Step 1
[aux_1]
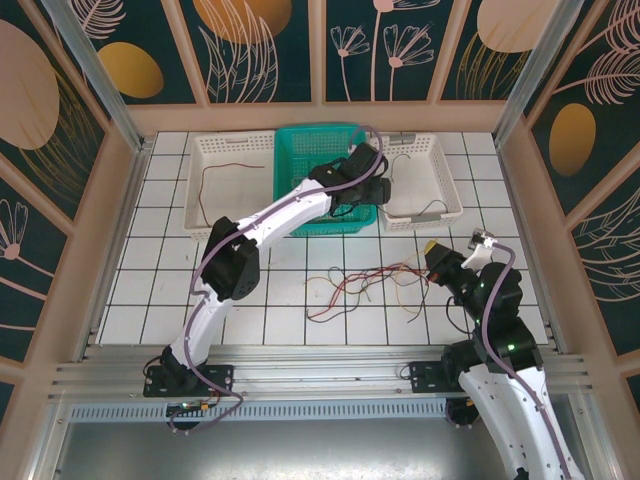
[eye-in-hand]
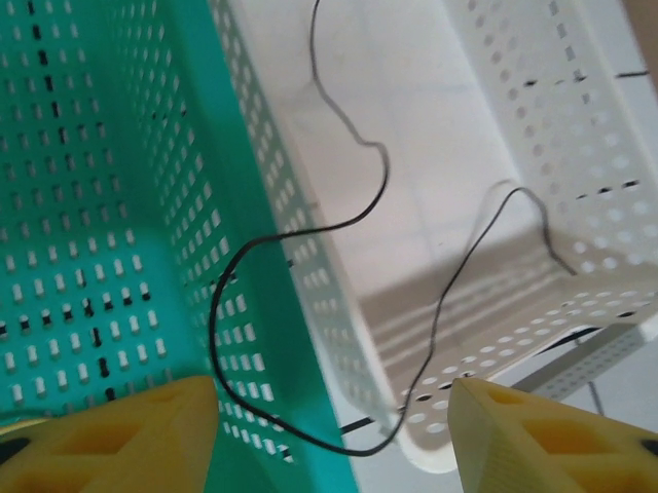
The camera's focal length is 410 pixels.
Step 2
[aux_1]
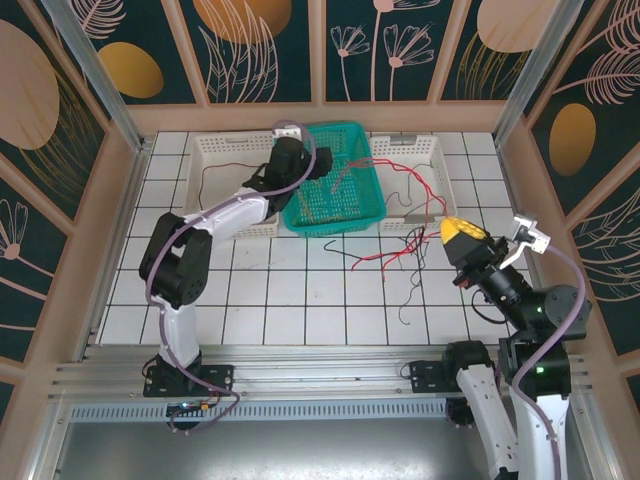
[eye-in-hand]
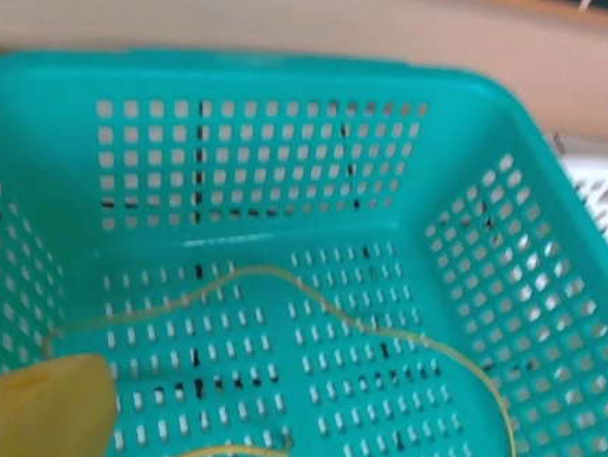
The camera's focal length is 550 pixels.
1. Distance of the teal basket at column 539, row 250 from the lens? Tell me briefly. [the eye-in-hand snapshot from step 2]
The camera is 27.0 cm from the teal basket at column 539, row 250.
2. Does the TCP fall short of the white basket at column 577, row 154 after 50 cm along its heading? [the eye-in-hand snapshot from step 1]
Nope.
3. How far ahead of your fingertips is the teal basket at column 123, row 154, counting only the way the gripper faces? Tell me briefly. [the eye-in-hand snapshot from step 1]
14.8 cm along the approach axis.
